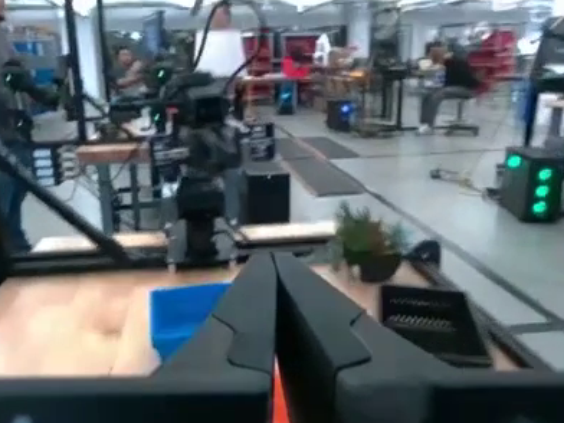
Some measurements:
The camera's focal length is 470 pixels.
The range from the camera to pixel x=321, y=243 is 894 mm.
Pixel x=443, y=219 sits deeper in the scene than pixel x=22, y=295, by 2725 mm.
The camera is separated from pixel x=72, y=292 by 723 mm.
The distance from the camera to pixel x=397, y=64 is 4802 mm.
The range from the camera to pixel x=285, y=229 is 958 mm.
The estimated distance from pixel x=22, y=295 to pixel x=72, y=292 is 80 mm.
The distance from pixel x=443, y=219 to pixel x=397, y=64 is 2069 mm.
